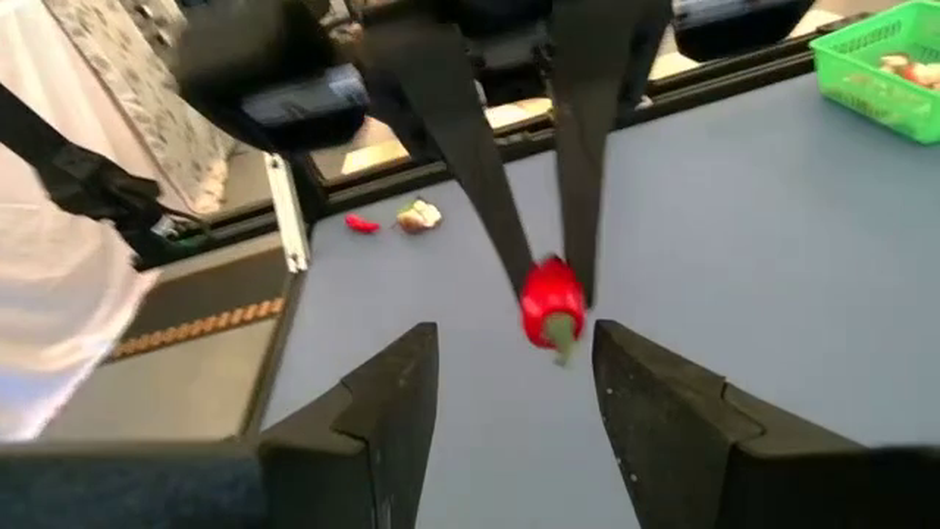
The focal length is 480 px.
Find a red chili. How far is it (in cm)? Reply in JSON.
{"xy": [552, 293], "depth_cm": 11.2}
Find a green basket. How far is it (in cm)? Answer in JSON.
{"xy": [899, 103], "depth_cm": 41.6}
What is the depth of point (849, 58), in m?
0.449
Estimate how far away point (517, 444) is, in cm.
30.7
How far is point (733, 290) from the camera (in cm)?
35.3
